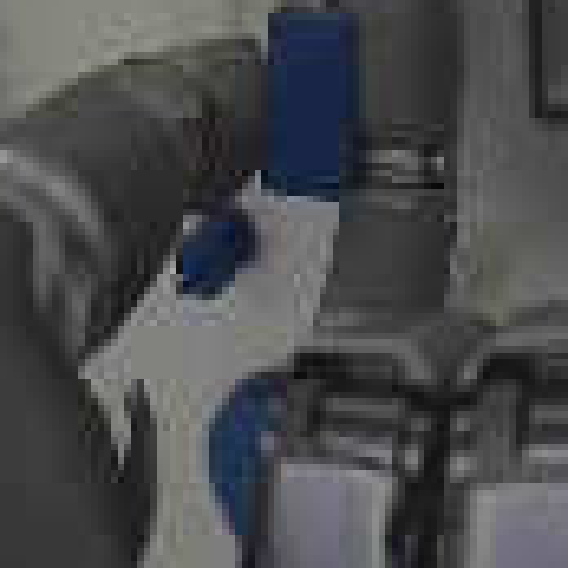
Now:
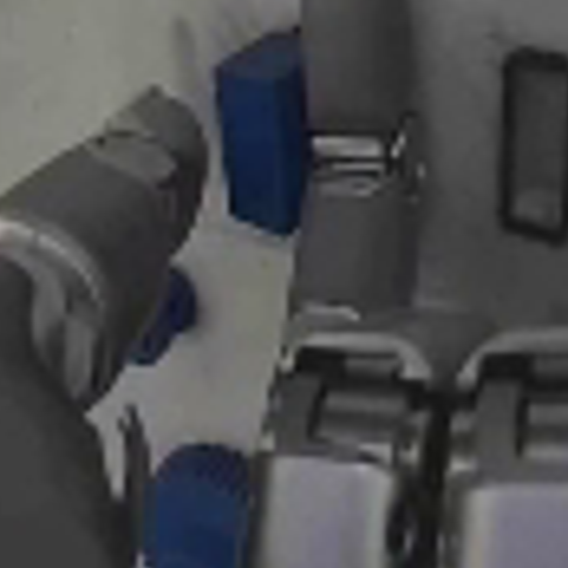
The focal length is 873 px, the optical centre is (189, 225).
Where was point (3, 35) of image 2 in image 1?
[56, 9]
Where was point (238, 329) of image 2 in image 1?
[294, 254]
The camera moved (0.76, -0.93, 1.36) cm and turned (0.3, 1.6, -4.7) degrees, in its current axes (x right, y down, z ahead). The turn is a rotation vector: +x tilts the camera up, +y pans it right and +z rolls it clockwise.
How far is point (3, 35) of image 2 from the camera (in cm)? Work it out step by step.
Match in image 1: (56, 9)
Lens distortion: too large to triangulate
Depth by eye ~ 19.8 cm
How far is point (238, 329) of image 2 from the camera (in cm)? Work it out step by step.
Match in image 1: (294, 254)
Lens distortion: too large to triangulate
Depth by eye ~ 19.1 cm
